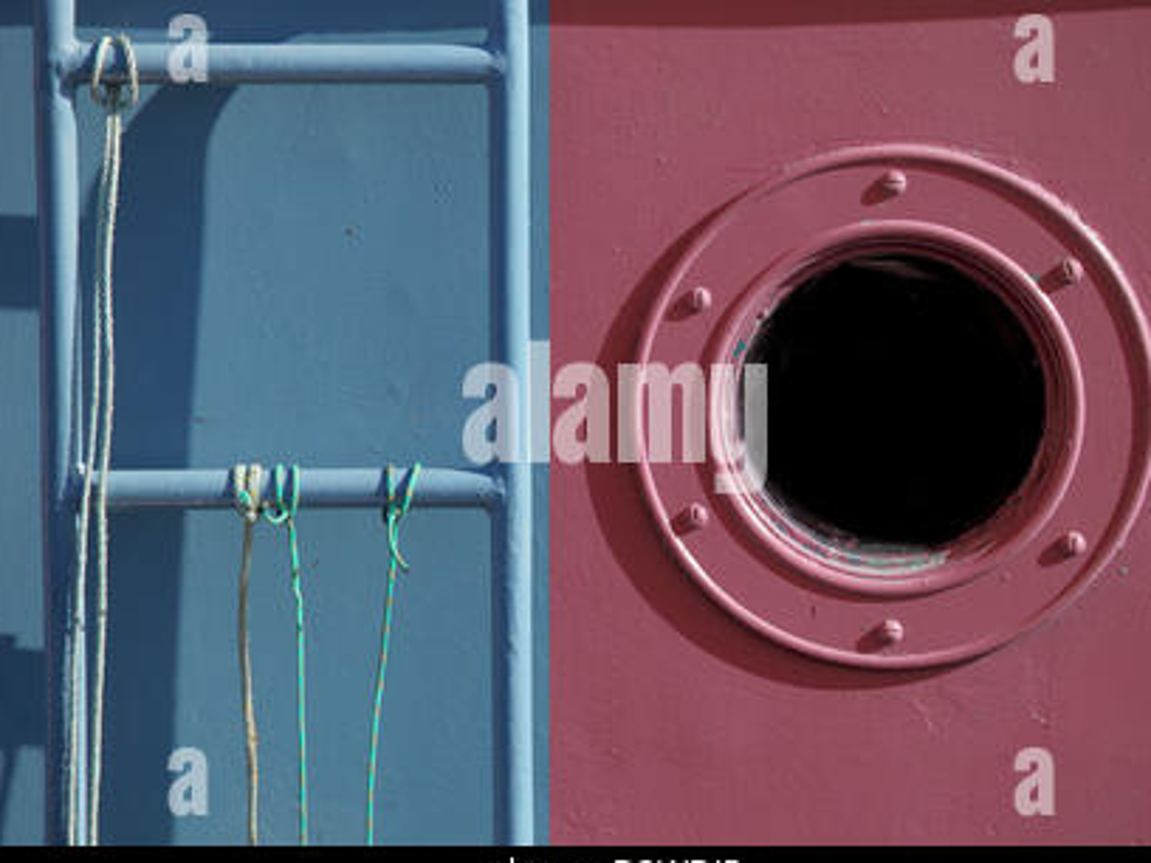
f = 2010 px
Q1. How long is the ladder rung at (297, 66) from one end to the other? Measure in feet. Use a full sentence.
A1. Physically, the ladder rung at (297, 66) is about 1.0 feet in length.

Q2. Which would the camera see as farther away: the ladder rung at (297, 66) or the porthole? Use a full sentence.
A2. From the camera's viewpoint, the farther of the ladder rung at (297, 66) and the porthole is the porthole.

Q3. will need to grip the black porthole opening, how wide is it
Measure in feet. Use a full sentence.
A3. Side to side, the width of the black porthole opening is about 0.7 feet.

Q4. Tell me if the white rope at (97, 441) is wider than 0.09 feet. Write 1 for yes and 0 for no.
A4. 0

